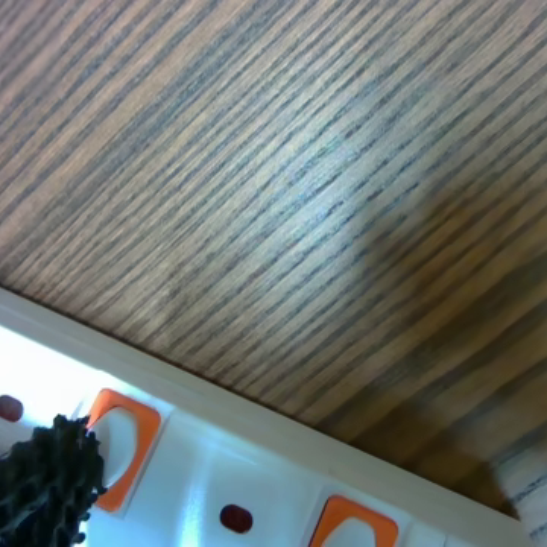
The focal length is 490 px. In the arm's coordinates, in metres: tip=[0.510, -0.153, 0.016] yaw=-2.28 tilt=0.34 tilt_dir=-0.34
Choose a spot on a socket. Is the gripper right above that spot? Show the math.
Socket: pixel (246, 465)
Spot straight below the gripper: (360, 406)
Offset right in the picture ≈ -0.021 m
Offset up in the picture ≈ -0.005 m
Picture right, in the arm's axes = (cos(yaw), sin(yaw)) = (cos(-2.28), sin(-2.28)) = (-0.651, -0.759)
Picture up, in the arm's axes = (-sin(yaw), cos(yaw)) = (0.759, -0.651)
Move = offset right × picture right + offset up × picture up = -0.021 × (-0.651, -0.759) + (-0.005) × (0.759, -0.651) = (0.010, 0.019) m
New position = tip + move = (0.510, -0.153) + (0.010, 0.019) = (0.520, -0.134) m
Distance to move = √(0.010² + 0.019²) = 0.021 m
Lined up (within 0.02 m)? 0.021 ≥ 0.02, so no
